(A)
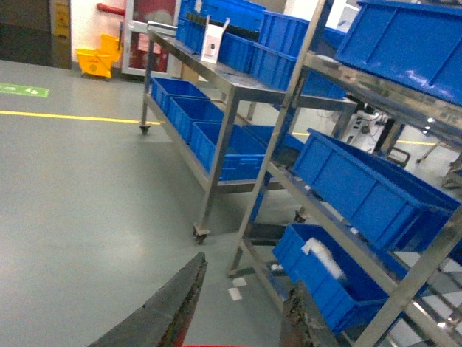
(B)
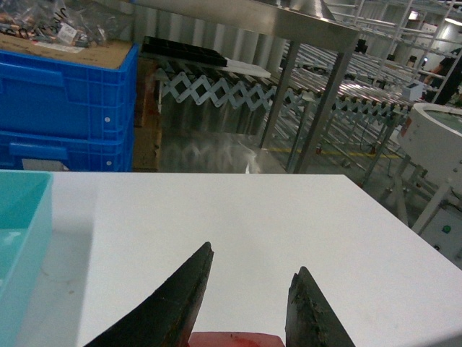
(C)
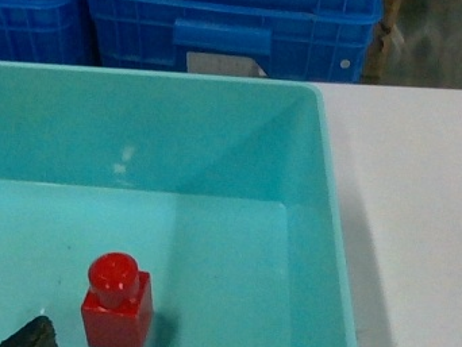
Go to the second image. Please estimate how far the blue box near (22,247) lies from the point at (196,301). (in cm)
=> ~29.9 centimetres
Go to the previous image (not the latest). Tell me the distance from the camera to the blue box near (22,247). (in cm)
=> ~29.5 centimetres
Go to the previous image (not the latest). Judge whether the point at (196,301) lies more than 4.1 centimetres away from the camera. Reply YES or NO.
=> YES
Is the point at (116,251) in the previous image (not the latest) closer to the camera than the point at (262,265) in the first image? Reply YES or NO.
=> YES
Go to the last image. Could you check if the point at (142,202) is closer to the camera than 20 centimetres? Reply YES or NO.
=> NO
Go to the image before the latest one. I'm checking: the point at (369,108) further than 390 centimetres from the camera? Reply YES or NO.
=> NO
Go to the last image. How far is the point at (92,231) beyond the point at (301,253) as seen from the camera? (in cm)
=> ~5.2 centimetres
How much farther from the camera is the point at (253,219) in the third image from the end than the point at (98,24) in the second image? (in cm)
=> 56.0 centimetres
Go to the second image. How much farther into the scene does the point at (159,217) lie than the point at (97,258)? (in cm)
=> ~10.7 centimetres
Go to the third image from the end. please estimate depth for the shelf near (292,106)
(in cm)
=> ~107.3 centimetres
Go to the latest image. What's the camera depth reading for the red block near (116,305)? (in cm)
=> ~28.4 centimetres
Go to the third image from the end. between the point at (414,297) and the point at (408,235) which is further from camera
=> the point at (408,235)
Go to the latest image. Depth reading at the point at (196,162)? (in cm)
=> ~38.7 centimetres
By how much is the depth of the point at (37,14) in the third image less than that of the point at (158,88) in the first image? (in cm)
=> 175.2 centimetres
